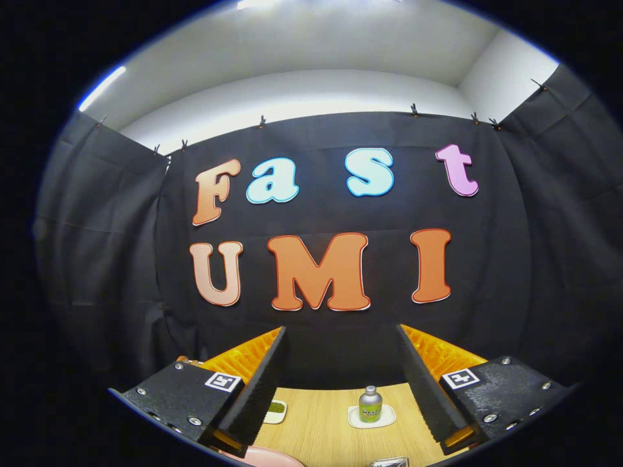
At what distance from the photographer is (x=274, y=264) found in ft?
2.524

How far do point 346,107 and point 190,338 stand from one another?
159.8 cm

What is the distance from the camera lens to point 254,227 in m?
0.814

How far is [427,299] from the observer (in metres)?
0.655

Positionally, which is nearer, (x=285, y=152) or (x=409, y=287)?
(x=409, y=287)

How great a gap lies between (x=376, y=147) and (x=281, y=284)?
2.414ft

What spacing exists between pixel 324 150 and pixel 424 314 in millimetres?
852

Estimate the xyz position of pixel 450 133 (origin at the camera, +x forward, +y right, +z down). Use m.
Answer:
(0.761, 0.645, -0.579)

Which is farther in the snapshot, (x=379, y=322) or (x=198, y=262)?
(x=198, y=262)

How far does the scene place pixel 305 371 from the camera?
68.6 cm

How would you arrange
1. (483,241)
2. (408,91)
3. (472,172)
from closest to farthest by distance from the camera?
(483,241) < (472,172) < (408,91)

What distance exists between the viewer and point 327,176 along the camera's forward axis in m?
0.804

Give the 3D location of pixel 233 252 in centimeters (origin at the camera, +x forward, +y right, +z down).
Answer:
(80.9, -31.5, 8.4)

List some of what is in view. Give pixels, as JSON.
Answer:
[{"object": "little dish", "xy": [276, 409]}, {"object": "wire holder", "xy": [390, 463]}, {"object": "small bottle", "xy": [370, 403]}, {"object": "pink plate", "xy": [265, 458]}, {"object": "wooden table", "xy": [324, 421]}]

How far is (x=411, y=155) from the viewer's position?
30.06 inches

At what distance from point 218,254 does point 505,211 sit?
1266 mm

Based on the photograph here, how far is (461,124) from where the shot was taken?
0.760m

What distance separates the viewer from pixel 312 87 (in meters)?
1.015
